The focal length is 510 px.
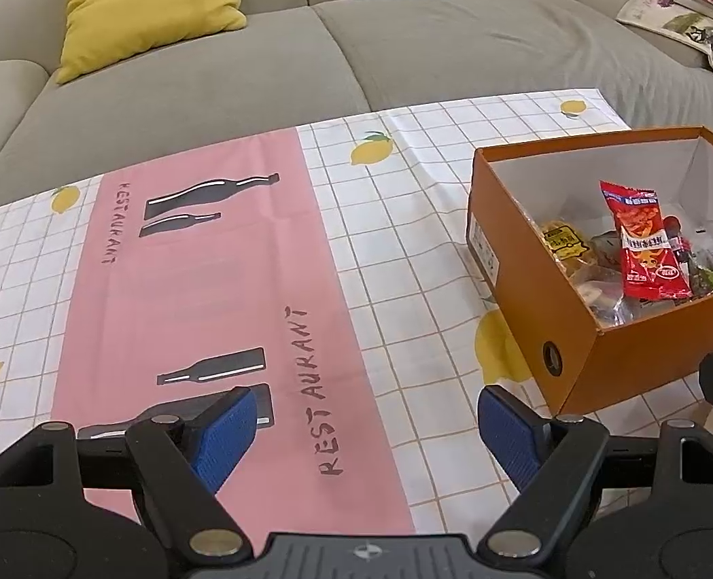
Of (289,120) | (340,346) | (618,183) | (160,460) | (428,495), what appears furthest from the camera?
(289,120)

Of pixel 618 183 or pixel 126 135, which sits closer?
pixel 618 183

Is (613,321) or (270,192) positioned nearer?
(613,321)

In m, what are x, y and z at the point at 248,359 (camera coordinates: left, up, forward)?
(0.096, -0.062, 0.440)

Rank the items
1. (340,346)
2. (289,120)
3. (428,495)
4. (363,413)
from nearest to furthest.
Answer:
1. (428,495)
2. (363,413)
3. (340,346)
4. (289,120)

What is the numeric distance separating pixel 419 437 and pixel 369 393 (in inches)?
2.25

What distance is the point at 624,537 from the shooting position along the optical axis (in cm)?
5.7

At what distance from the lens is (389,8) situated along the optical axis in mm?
1041

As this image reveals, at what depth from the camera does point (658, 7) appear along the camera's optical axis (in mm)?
972

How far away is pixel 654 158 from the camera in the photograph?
1.564 ft

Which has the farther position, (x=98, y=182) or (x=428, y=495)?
(x=98, y=182)

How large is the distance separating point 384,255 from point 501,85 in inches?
18.07

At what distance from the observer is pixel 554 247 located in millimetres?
463

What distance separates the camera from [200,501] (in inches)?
2.74

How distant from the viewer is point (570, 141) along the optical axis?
1.448ft

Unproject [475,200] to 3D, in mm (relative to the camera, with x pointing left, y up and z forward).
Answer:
(-110, 82, 456)

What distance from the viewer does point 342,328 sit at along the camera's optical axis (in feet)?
1.497

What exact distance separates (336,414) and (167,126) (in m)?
0.583

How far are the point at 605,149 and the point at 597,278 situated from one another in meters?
0.154

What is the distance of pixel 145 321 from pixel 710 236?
631 mm

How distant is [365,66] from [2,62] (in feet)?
3.367

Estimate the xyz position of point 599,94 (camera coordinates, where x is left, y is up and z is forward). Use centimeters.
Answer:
(-41.8, 33.4, 75.8)

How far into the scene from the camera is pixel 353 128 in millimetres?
694
